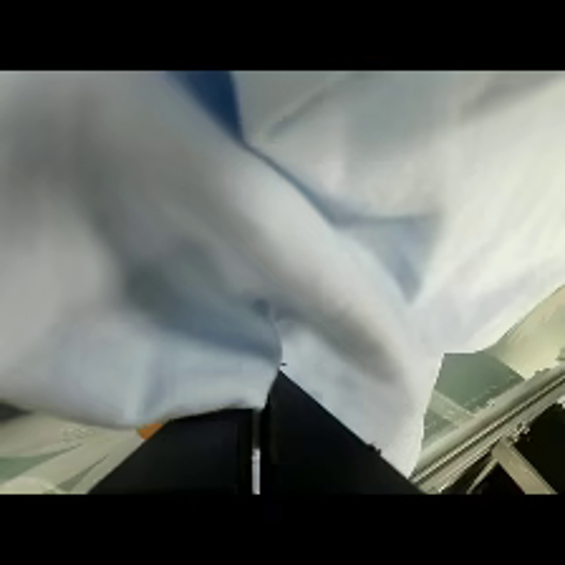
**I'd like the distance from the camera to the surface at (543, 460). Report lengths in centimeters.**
59.7 cm

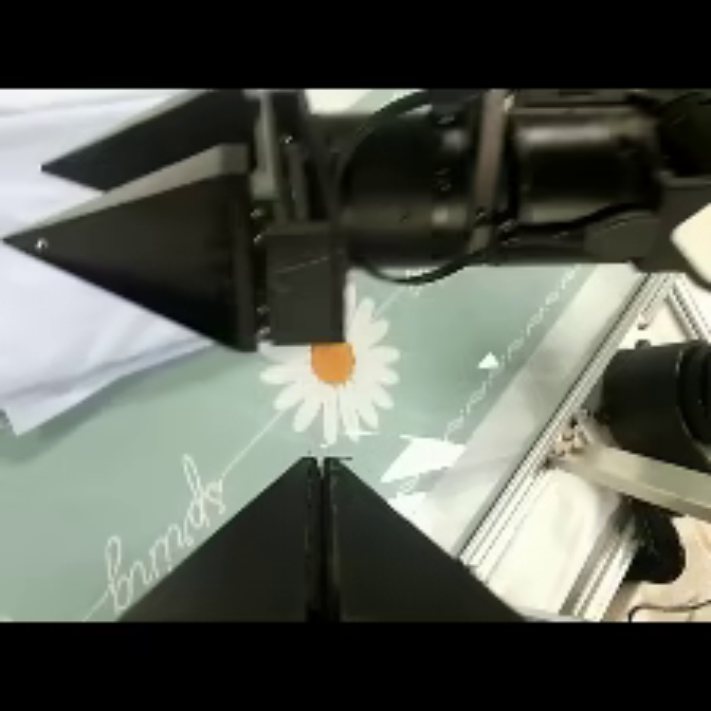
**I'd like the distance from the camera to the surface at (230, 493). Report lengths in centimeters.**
47.6 cm

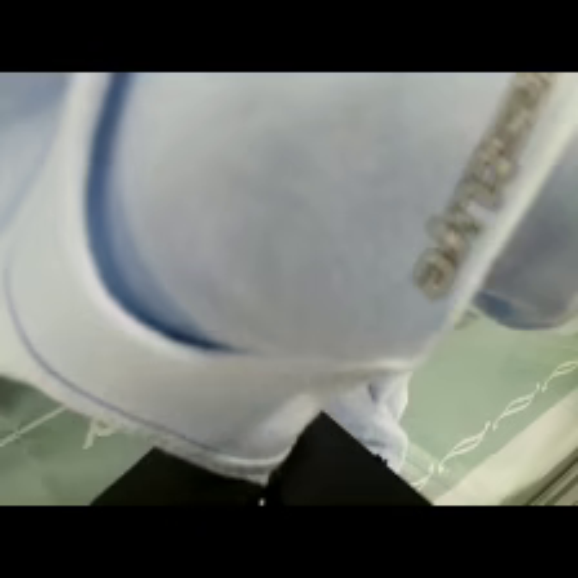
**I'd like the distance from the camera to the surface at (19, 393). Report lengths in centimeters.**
13.7 cm

